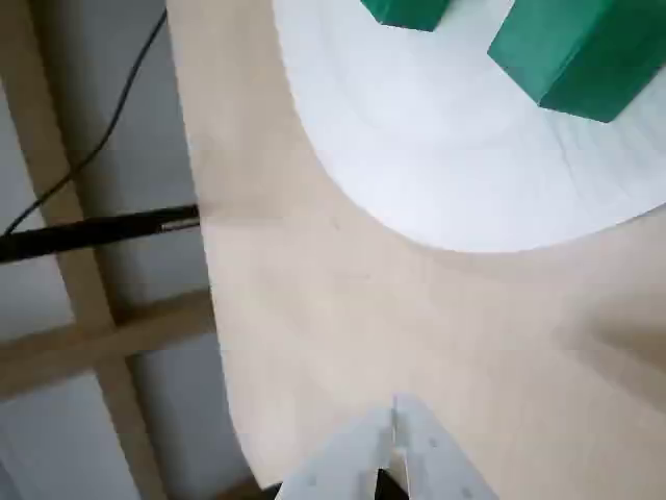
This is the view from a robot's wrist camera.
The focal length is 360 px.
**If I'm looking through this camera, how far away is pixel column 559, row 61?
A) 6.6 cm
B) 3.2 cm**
A

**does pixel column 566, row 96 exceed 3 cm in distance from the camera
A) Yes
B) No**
A

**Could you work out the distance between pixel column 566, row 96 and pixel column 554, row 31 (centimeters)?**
1.2 cm

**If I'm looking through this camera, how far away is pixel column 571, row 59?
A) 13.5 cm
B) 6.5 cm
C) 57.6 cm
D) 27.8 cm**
B

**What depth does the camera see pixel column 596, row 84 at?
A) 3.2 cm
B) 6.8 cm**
B

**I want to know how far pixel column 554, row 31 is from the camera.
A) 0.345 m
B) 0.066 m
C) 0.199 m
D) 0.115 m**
B

